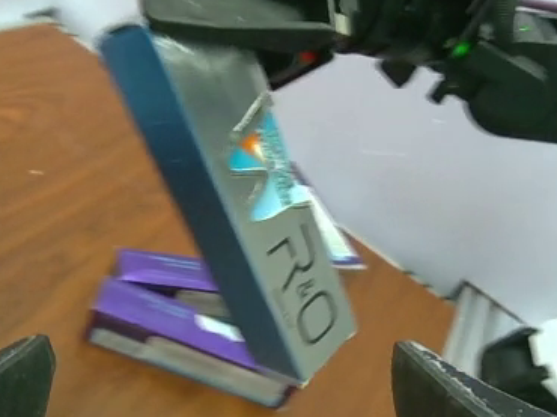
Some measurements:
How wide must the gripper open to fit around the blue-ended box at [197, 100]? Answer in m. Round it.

It measures about 0.06 m.

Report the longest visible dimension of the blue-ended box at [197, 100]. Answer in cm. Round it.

Estimated 17 cm.

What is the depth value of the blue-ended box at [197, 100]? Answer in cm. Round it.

24 cm, roughly.

